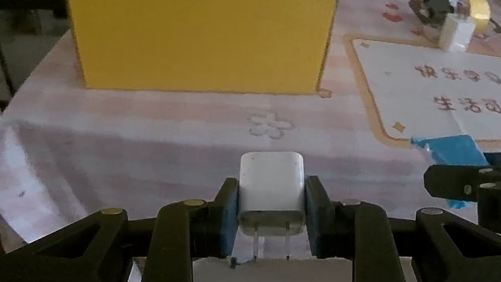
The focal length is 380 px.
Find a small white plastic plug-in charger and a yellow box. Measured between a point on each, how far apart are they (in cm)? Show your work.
Small white plastic plug-in charger: at (272, 178), depth ≈ 12.6 cm
Yellow box: at (227, 10), depth ≈ 29.3 cm
Offset in the image plane ≈ 10.3 cm
Depth offset = 29.3 - 12.6 = 16.7 cm
Distance = √(offset in the image plane² + depth offset²) = √(10.3² + 16.7²) = 19.6 cm
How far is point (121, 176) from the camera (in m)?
0.311
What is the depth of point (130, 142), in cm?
29.1
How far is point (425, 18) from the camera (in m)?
0.548
